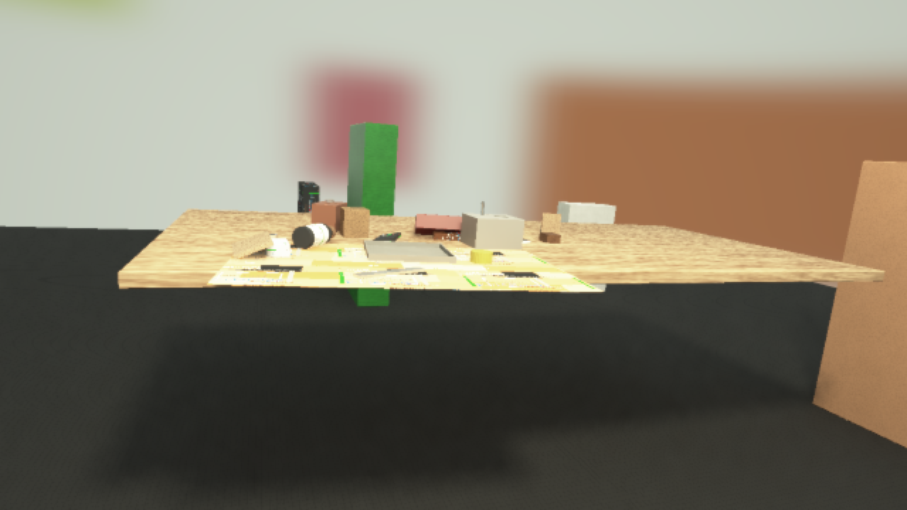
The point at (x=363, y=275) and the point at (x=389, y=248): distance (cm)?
30.2cm
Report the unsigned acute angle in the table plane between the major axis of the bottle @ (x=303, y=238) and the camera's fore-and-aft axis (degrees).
18 degrees
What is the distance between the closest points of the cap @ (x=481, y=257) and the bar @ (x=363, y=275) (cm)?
15.5cm
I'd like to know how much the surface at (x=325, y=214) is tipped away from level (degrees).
90 degrees
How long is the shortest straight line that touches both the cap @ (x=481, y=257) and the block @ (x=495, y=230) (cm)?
14.4cm
